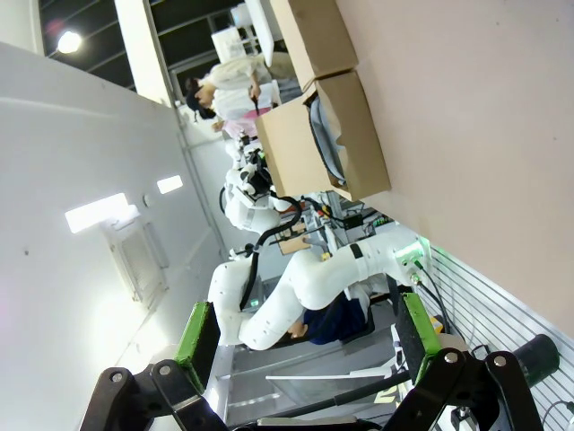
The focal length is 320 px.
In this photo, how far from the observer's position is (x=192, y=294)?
406.9 cm

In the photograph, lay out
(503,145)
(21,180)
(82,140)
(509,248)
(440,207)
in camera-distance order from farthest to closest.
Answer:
(82,140), (21,180), (440,207), (509,248), (503,145)

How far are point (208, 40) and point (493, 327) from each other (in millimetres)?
6519

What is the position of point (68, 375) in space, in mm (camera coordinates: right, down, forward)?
(-1377, 969, 1580)

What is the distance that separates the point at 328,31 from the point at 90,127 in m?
3.009

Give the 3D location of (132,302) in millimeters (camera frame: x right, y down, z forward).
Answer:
(-1371, 709, 2636)

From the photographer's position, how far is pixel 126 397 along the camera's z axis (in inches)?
3.46

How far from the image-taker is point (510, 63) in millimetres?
201

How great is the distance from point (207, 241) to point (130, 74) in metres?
3.479

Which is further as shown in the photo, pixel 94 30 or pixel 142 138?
pixel 94 30

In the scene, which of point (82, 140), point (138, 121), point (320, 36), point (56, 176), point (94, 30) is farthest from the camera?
point (94, 30)

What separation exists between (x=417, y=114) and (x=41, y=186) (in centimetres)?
241.5

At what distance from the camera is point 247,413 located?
10.452 feet

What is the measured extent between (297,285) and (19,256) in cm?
176.2

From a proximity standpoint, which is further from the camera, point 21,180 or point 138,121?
point 138,121

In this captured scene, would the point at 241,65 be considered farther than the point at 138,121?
No

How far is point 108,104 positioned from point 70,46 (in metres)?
1.740

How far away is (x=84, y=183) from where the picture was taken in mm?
2441

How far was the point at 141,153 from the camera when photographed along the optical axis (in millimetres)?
3864

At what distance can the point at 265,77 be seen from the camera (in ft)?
8.035

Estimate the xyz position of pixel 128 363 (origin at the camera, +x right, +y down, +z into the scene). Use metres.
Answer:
(-1.232, 1.098, 2.189)

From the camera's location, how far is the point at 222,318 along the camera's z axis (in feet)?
3.322

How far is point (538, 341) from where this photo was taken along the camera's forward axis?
16.10 inches
